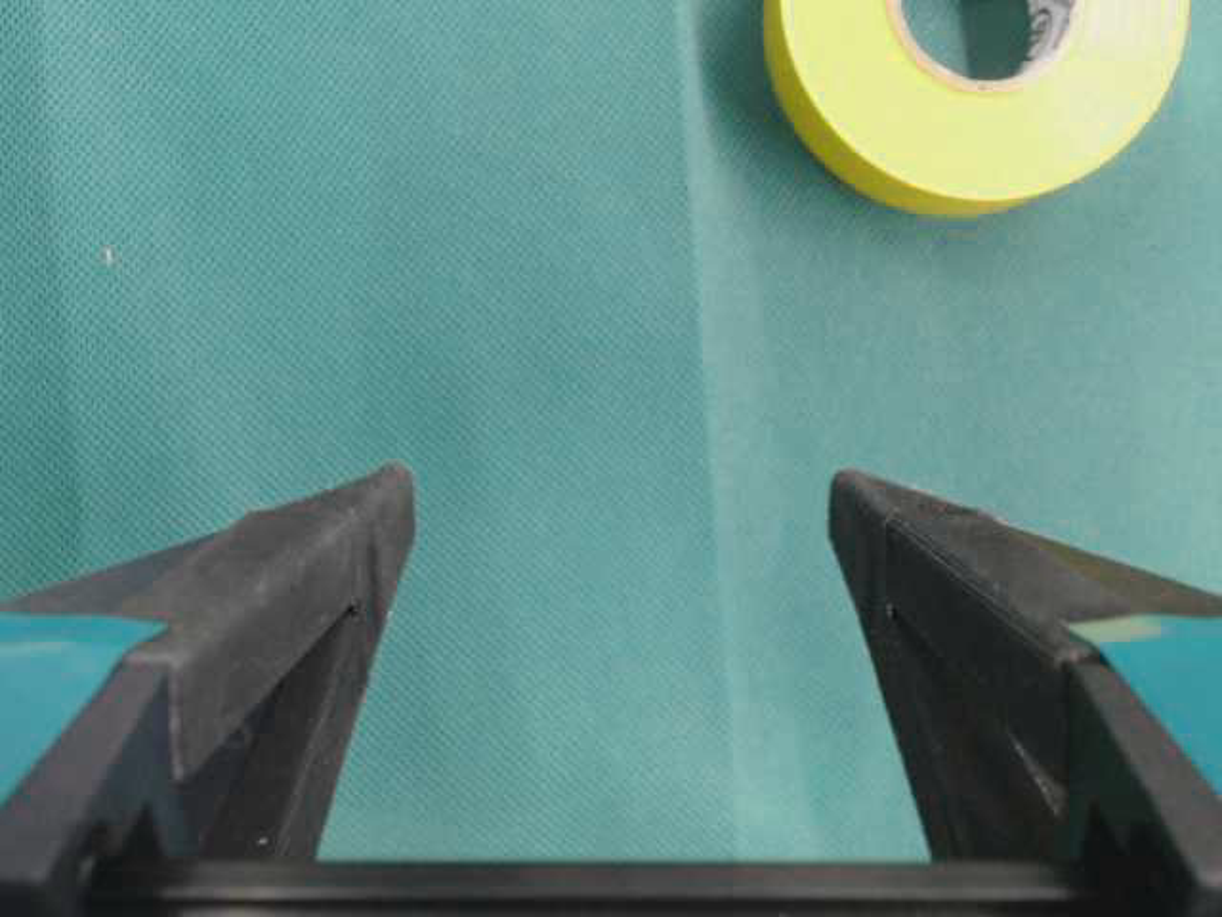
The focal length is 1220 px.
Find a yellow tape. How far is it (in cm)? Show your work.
Pixel: (927, 138)
Endpoints: (783, 107), (1158, 107)
Size in pixels = 1158 − 783 = 375 px
True size ≈ 6.7 cm
Distance from the camera = focal length × true size ÷ size in pixels = 1220 × 6.7 ÷ 375 = 21.8 cm
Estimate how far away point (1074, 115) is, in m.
0.218
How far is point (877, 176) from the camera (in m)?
0.221
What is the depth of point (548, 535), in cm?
23.2
